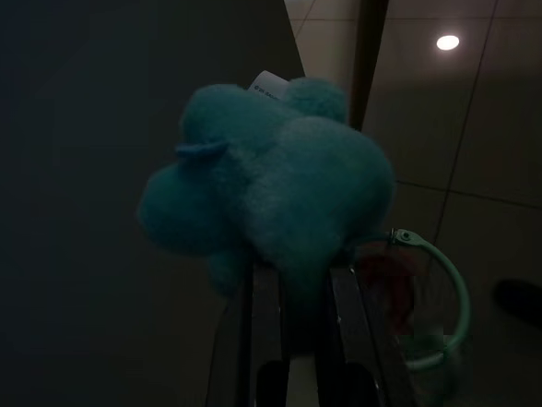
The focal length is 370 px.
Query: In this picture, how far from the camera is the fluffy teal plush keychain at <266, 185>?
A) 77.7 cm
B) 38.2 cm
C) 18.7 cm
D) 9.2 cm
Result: D
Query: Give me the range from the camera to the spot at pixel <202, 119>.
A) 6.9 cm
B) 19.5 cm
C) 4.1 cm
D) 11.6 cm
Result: D
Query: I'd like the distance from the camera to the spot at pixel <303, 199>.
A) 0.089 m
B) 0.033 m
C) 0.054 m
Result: A
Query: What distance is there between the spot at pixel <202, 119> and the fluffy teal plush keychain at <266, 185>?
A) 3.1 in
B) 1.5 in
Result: B
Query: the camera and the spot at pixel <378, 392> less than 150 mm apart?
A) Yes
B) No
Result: A
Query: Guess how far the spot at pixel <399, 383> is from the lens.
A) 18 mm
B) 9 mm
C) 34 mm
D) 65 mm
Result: D
